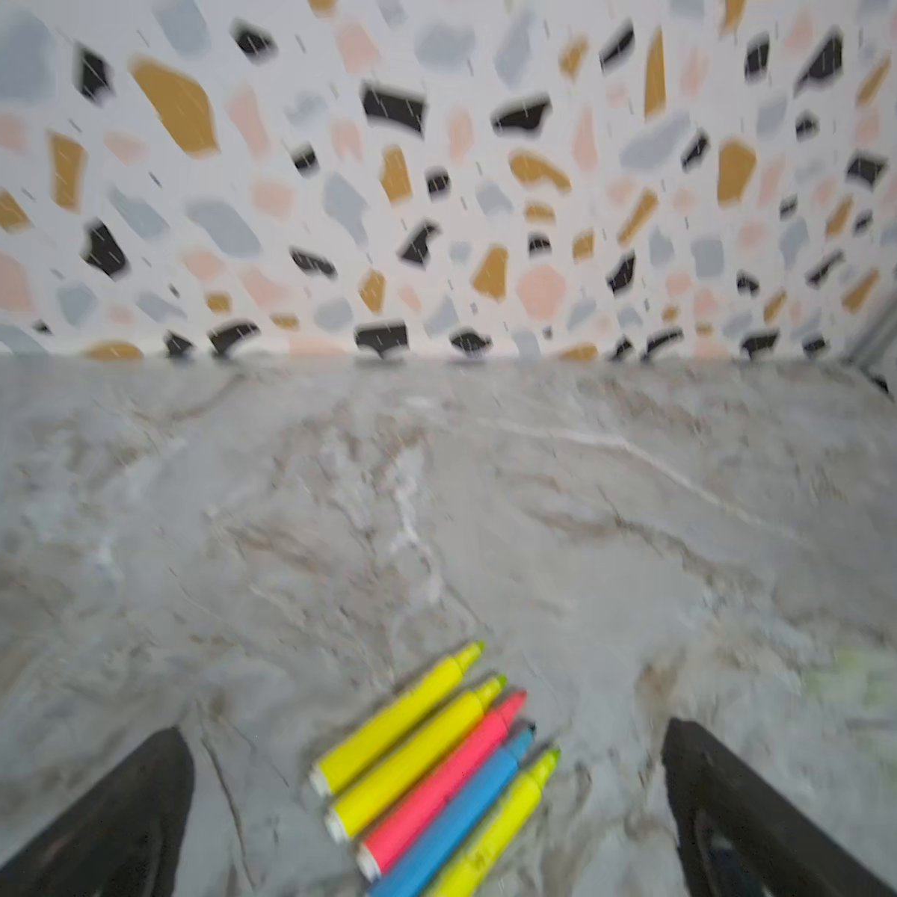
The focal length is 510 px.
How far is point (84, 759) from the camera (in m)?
0.26
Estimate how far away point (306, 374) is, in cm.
48.1
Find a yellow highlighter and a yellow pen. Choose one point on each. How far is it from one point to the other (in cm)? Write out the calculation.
Yellow highlighter: pixel (430, 742), depth ≈ 27.3 cm
Yellow pen: pixel (345, 761), depth ≈ 26.0 cm
Offset in the image plane ≈ 4.4 cm
Depth offset = 27.3 - 26.0 = 1.3 cm
Distance = √(offset in the image plane² + depth offset²) = √(4.4² + 1.3²) = 4.6 cm
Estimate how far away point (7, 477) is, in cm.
35.6
